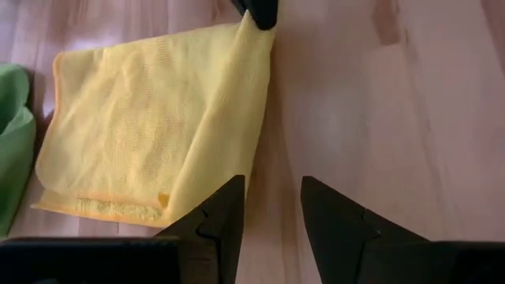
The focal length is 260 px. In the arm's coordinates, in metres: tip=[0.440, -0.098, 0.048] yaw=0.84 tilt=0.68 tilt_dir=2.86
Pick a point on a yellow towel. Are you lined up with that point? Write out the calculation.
Yellow towel: at (151, 139)
Spot straight below the gripper: (299, 195)
Gap right in the picture ≈ -0.105 m
Gap up in the picture ≈ 0.042 m
Picture right, in the arm's axes = (cos(yaw), sin(yaw)) = (cos(0.84), sin(0.84)) = (0.667, 0.745)
Picture up, in the arm's axes = (-sin(yaw), cos(yaw)) = (-0.745, 0.667)
Move = gap right × picture right + gap up × picture up = -0.105 × (0.667, 0.745) + 0.042 × (-0.745, 0.667) = (-0.101, -0.050) m
Goal = tip + move = (0.440, -0.098) + (-0.101, -0.050) = (0.339, -0.148) m
Length of the move = √((-0.101)² + (-0.050)²) = 0.113 m
Lined up (within 0.02 m)? 0.113 ≥ 0.02, so no
